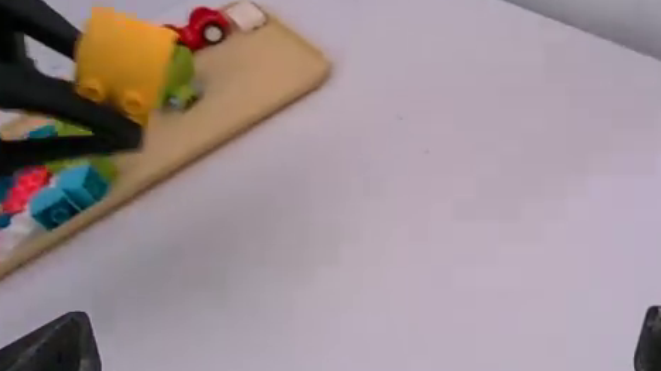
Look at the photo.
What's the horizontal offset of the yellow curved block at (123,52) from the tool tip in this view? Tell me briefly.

9.3 centimeters left to line up with the yellow curved block at (123,52).

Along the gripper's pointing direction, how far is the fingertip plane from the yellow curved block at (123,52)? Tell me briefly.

13.2 centimeters more.

